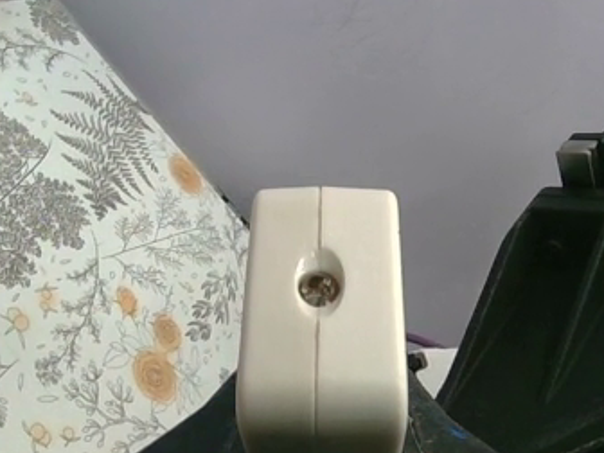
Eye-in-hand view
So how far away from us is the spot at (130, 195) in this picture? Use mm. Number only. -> 559
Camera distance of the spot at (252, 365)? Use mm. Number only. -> 78
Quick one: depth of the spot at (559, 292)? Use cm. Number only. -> 16.8
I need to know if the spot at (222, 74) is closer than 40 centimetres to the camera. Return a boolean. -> false
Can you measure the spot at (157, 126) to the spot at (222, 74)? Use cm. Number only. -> 7.8
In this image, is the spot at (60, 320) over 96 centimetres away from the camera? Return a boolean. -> false
